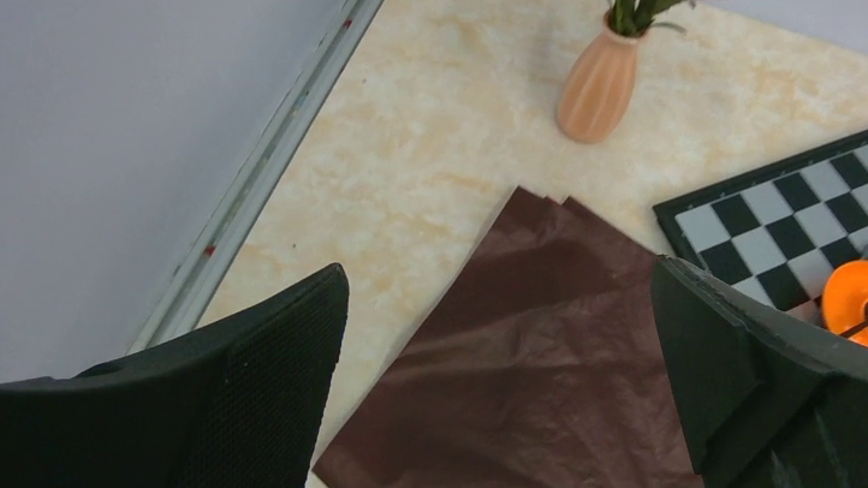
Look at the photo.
**What's the horizontal offset of the chessboard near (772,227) from the tool tip in this view (millimetres)?**
right: 231 mm

**Along the line the hand is pointing, how far ahead of the fingertips does the chessboard lie (millimetres)?**
193 mm

